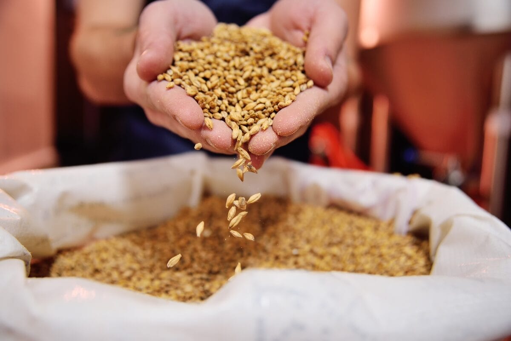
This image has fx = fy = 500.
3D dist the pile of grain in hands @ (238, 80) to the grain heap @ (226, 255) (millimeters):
144
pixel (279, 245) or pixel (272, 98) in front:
pixel (272, 98)
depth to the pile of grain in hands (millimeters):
383
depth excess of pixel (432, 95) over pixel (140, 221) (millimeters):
159
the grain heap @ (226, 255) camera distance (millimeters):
418
